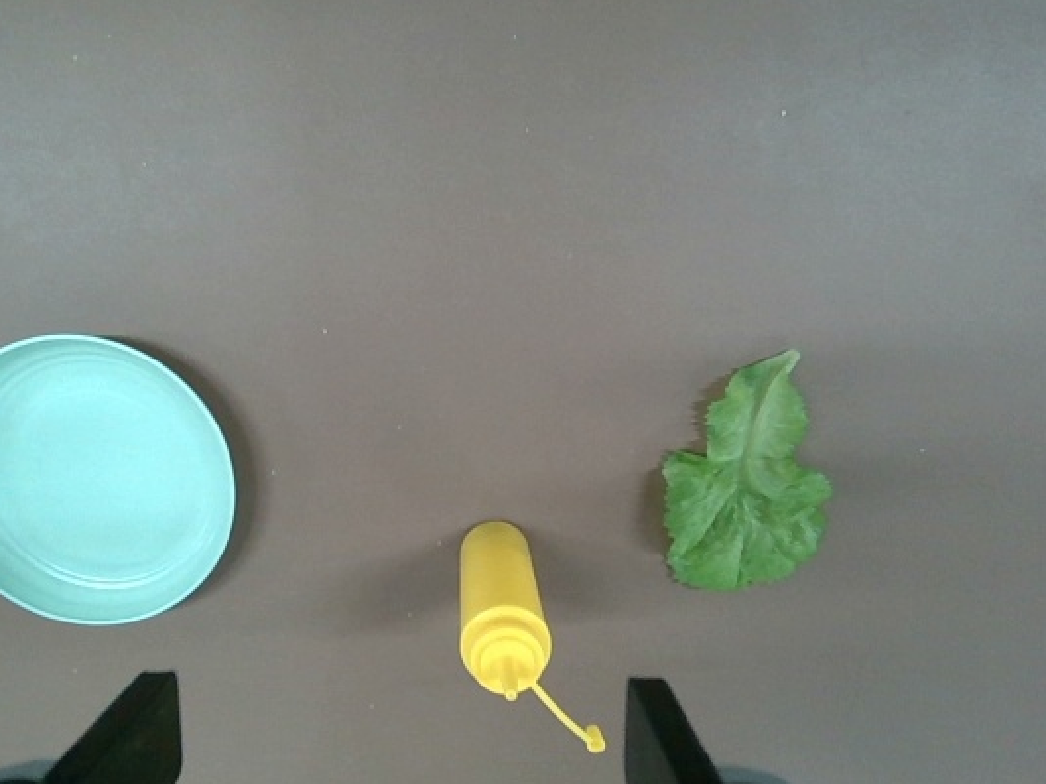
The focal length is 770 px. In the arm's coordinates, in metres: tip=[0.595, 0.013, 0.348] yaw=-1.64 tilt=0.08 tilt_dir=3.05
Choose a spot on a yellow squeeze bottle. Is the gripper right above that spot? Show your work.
Yellow squeeze bottle: at (505, 639)
Spot straight below the gripper: (438, 403)
Gap right in the image ~ 0.035 m
Gap up in the image ~ -0.093 m
Image right, in the arm's axes = (cos(yaw), sin(yaw)) = (cos(-1.64), sin(-1.64)) = (-0.069, -0.998)
Image up, in the arm's axes = (-sin(yaw), cos(yaw)) = (0.998, -0.069)
Move = gap right * image right + gap up * image up = 0.035 * (-0.069, -0.998) + (-0.093) * (0.998, -0.069) = (-0.095, -0.029) m
Goal = tip + move = (0.595, 0.013) + (-0.095, -0.029) = (0.500, -0.016) m
Length of the move = sqrt((-0.095)**2 + (-0.029)**2) = 0.099 m
Lined up (within 0.02 m)? 0.099 >= 0.02, so no
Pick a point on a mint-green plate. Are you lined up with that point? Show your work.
Mint-green plate: at (85, 481)
Spot straight below the gripper: (438, 403)
Gap right in the image ~ -0.240 m
Gap up in the image ~ -0.050 m
Image right, in the arm's axes = (cos(yaw), sin(yaw)) = (cos(-1.64), sin(-1.64)) = (-0.069, -0.998)
Image up, in the arm's axes = (-sin(yaw), cos(yaw)) = (0.998, -0.069)
Move = gap right * image right + gap up * image up = -0.240 * (-0.069, -0.998) + (-0.050) * (0.998, -0.069) = (-0.033, 0.243) m
Goal = tip + move = (0.595, 0.013) + (-0.033, 0.243) = (0.562, 0.256) m
Length of the move = sqrt((-0.033)**2 + 0.243**2) = 0.245 m
Lined up (within 0.02 m)? 0.245 >= 0.02, so no
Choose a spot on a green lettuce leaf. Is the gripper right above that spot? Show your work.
Green lettuce leaf: at (745, 521)
Spot straight below the gripper: (438, 403)
Gap right in the image ~ 0.207 m
Gap up in the image ~ -0.083 m
Image right, in the arm's axes = (cos(yaw), sin(yaw)) = (cos(-1.64), sin(-1.64)) = (-0.069, -0.998)
Image up, in the arm's axes = (-sin(yaw), cos(yaw)) = (0.998, -0.069)
Move = gap right * image right + gap up * image up = 0.207 * (-0.069, -0.998) + (-0.083) * (0.998, -0.069) = (-0.097, -0.201) m
Goal = tip + move = (0.595, 0.013) + (-0.097, -0.201) = (0.498, -0.188) m
Length of the move = sqrt((-0.097)**2 + (-0.201)**2) = 0.223 m
Lined up (within 0.02 m)? 0.223 >= 0.02, so no
